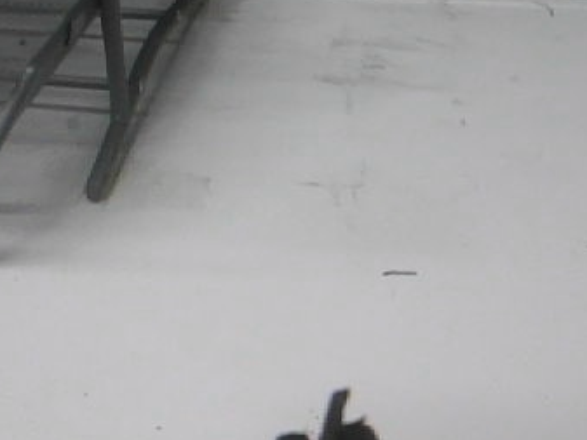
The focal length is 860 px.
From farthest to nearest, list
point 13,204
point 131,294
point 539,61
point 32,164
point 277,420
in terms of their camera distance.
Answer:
point 539,61
point 32,164
point 13,204
point 131,294
point 277,420

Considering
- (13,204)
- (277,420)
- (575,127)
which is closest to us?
(277,420)

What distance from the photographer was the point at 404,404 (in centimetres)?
31.8

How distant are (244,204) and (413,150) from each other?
10.6cm

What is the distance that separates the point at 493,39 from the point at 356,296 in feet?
0.97

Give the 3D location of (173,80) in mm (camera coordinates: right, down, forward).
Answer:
(-75, -86, 541)

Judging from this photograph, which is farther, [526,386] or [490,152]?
[490,152]

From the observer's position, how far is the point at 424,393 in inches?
12.67

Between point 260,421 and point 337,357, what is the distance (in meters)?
0.04

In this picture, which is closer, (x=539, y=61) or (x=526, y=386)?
(x=526, y=386)

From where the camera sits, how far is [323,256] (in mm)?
393

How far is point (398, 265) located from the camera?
388 mm

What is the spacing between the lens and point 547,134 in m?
0.49

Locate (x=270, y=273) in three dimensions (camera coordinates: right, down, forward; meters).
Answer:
(-0.010, 0.024, 0.382)

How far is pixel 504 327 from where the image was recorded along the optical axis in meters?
0.35

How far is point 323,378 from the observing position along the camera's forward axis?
0.33 meters

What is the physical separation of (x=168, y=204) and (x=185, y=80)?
140 millimetres

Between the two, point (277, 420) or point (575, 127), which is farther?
point (575, 127)

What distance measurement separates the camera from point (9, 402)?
319mm

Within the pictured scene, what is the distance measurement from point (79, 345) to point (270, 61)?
0.28m

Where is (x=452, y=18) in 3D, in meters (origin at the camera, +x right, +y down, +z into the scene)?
(0.115, -0.145, 0.626)

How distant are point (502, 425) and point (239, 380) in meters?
0.10

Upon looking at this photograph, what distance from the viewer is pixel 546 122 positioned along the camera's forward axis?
1.641 feet
